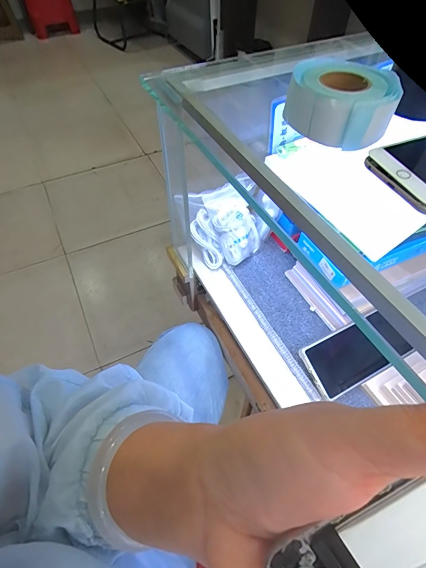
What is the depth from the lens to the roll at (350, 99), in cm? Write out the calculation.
Opposite edges: (287, 90), (393, 115)
Actual span parallel to the image plane ≈ 9.9 cm
Apparent span = √((393 - 287)² + (115 - 90)²) = 109 px
Focal length ≈ 330 px
Depth = focal length · actual span / apparent span = 330 · 9.9 / 109 = 30.0 cm
